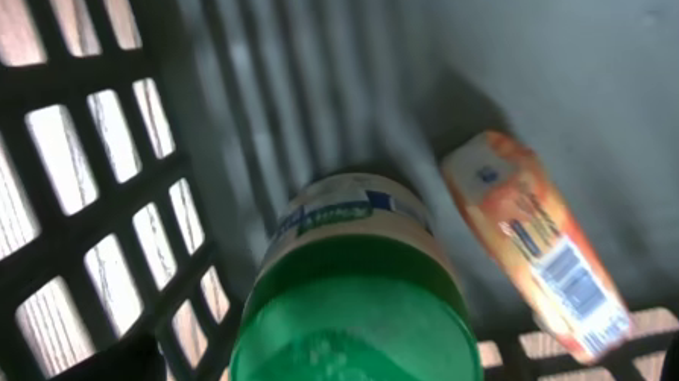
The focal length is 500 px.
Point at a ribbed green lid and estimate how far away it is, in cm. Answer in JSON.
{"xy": [357, 375], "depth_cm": 11.5}
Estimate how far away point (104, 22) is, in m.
0.14
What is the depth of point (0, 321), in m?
0.10
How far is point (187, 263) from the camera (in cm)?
16.5
